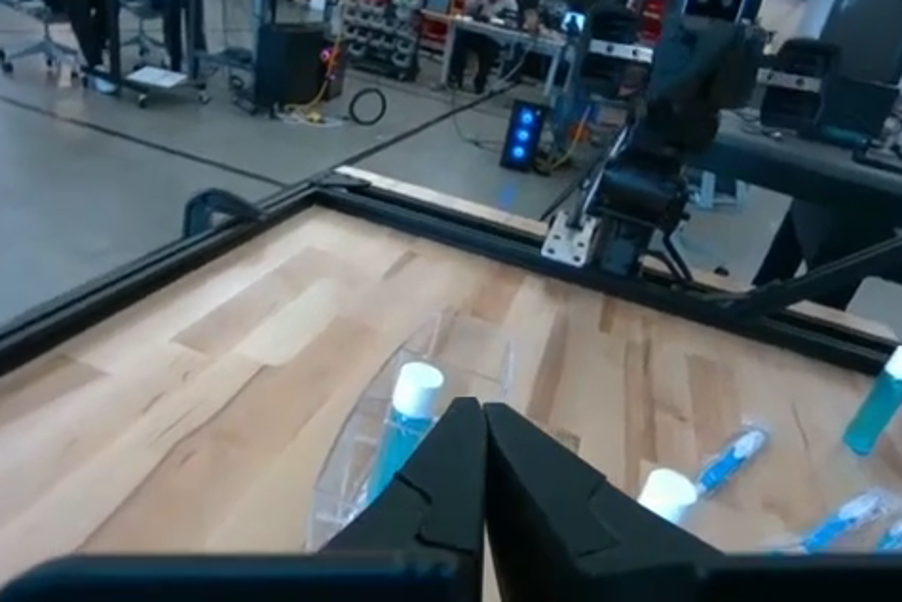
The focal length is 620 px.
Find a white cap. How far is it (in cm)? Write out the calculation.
Location: (416, 386)
Edges: (409, 417), (424, 363)
Span in pixels = √((424 - 409)² + (417 - 363)²) = 56 px
Actual span ≈ 2.6 cm
Distance = focal length · actual span / span in pixels = 620 · 2.6 / 56 = 28.8 cm
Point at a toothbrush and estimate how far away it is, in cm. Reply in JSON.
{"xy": [730, 462], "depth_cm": 42.0}
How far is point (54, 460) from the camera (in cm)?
29.5
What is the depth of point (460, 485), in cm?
7.3
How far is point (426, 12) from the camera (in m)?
3.916
